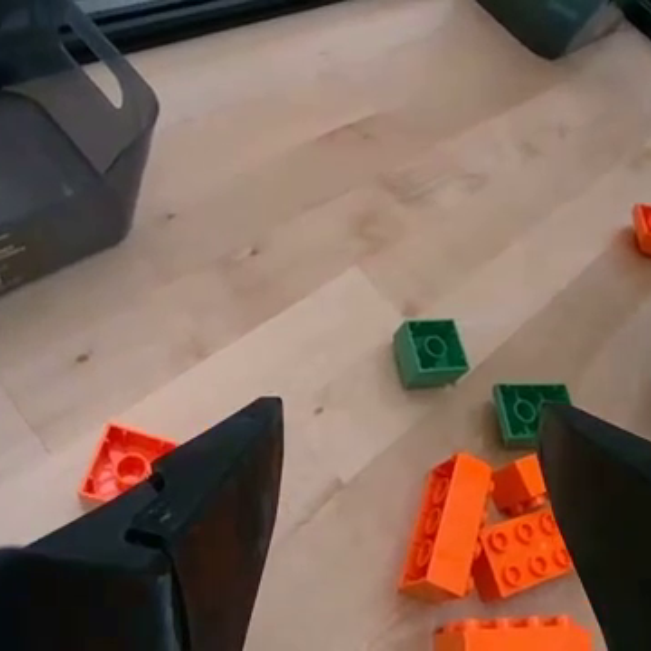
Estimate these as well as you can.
Input: To make the centring error on the orange brick seen at x=523, y=559 worse, should the camera be rotated right or left?
Output: left
Input: The orange block seen at x=443, y=545 lands on which side, left or right, if the image is flipped top-to-bottom?
Output: right
